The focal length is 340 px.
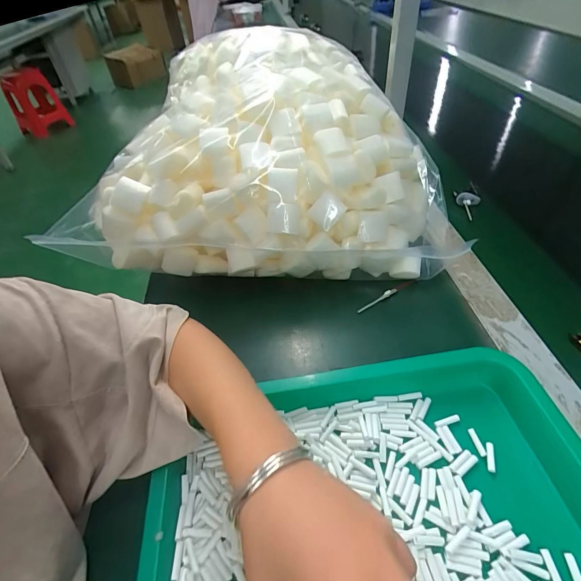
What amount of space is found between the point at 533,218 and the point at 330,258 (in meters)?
0.753

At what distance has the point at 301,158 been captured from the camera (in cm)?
36.8

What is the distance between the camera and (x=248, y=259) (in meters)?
0.389

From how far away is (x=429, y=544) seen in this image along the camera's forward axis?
24.6 cm

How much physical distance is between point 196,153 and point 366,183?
194 millimetres

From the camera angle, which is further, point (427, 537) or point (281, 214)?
point (281, 214)

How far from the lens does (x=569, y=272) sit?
905 mm

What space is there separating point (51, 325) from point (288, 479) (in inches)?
7.47

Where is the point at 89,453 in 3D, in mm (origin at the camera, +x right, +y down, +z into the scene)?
(-156, 125, 265)

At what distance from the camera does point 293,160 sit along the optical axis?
36.8 centimetres

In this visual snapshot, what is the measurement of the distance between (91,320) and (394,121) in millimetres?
417

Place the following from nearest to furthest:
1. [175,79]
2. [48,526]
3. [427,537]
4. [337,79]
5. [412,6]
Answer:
[48,526] → [427,537] → [337,79] → [412,6] → [175,79]

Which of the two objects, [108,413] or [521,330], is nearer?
[108,413]

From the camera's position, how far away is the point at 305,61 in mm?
427

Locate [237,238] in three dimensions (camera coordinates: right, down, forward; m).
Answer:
(-0.060, -0.059, 0.385)

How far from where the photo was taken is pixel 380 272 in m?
0.428

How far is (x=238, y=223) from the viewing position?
1.267ft

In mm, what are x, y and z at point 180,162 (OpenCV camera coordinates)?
(-122, -142, 376)

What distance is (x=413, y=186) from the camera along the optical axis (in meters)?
0.446

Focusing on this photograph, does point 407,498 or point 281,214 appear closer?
point 407,498

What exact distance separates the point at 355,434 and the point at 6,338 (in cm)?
26.8

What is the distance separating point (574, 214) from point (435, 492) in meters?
0.853

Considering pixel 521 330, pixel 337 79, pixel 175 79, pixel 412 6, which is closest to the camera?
pixel 521 330
